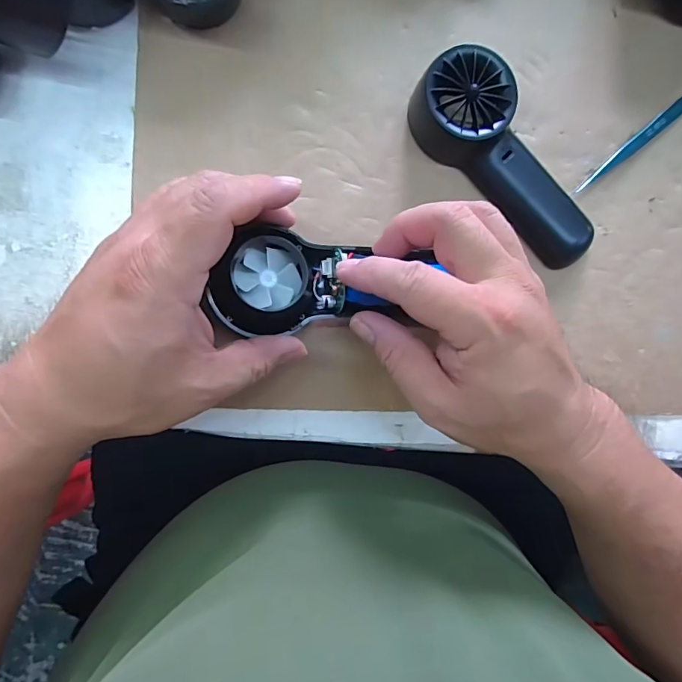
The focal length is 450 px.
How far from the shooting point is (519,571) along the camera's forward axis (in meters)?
0.26

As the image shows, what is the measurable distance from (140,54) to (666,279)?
369mm

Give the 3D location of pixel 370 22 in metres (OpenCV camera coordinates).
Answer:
(0.019, -0.202, 0.285)

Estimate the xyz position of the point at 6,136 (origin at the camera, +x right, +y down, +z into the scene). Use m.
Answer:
(-0.189, -0.116, 0.266)

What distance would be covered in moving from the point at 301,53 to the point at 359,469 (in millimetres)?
294

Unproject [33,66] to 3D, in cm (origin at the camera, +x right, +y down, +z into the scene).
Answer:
(-17.3, -15.6, 26.6)

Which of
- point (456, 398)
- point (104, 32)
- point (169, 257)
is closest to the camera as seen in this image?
point (169, 257)

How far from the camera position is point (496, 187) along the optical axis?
283 millimetres

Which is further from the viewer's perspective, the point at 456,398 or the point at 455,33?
the point at 455,33

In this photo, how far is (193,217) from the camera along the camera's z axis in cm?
18.8

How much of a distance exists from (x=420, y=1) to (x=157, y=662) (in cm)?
38.4

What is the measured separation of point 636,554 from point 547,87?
0.29 m

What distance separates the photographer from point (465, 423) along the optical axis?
216 millimetres

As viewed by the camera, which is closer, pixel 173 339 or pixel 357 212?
pixel 173 339

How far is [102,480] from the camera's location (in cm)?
44.3

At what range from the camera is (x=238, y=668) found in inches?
7.35

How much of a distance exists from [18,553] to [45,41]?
0.26 metres

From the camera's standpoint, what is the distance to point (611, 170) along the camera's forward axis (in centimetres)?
29.6

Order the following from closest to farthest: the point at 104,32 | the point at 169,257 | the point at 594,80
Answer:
the point at 169,257, the point at 104,32, the point at 594,80

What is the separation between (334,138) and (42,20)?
157 mm

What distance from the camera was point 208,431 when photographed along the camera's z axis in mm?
279

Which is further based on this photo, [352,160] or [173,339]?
[352,160]

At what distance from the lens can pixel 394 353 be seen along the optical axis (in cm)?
22.8
